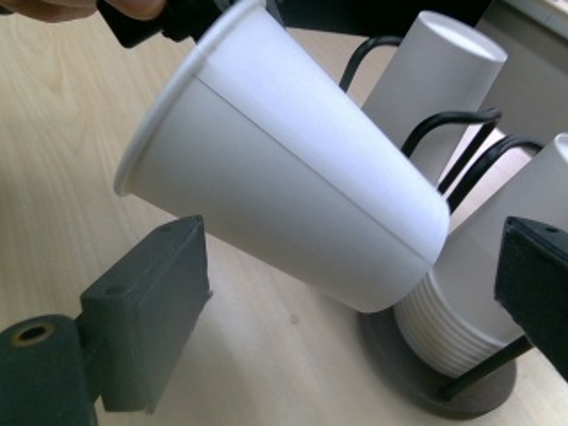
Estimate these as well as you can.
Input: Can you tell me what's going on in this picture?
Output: A white paper cup is tilted in the middle of the view, above a pale wood-grain surface. Behind it is a dark wire rack holding more white cups, and dark gripper jaws show at the left and right edges. Part of a hand is visible at the top left.
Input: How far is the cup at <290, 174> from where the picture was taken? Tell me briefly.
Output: Around 0.102 m.
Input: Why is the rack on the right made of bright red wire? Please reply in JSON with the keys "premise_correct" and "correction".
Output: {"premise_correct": false, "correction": "The rack is not bright red; it is dark, close to black."}
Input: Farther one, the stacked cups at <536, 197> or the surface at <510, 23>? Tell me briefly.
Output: Farther: the surface at <510, 23>
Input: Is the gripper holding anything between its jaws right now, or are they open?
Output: Nothing clearly held; the jaws look open
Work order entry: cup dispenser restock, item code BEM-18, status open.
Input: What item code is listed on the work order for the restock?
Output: BEM-18
